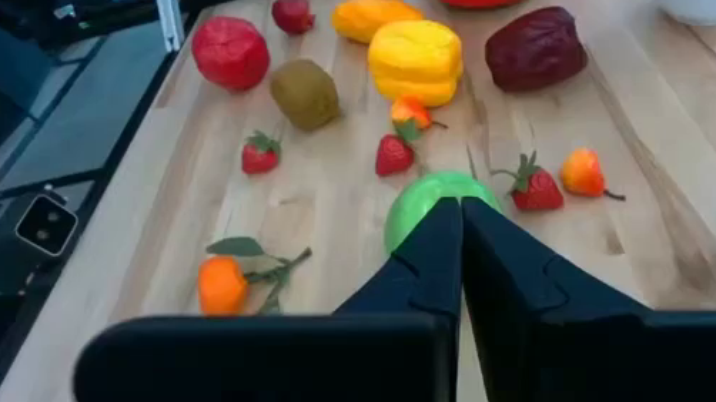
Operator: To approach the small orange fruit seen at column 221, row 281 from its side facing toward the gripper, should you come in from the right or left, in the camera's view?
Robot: Right.
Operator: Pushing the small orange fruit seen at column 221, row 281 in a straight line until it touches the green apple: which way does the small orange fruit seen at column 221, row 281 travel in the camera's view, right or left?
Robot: Right.
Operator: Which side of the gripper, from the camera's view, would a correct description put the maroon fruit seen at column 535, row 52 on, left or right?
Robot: Right.
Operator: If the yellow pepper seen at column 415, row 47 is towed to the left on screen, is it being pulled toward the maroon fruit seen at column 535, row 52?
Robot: No.
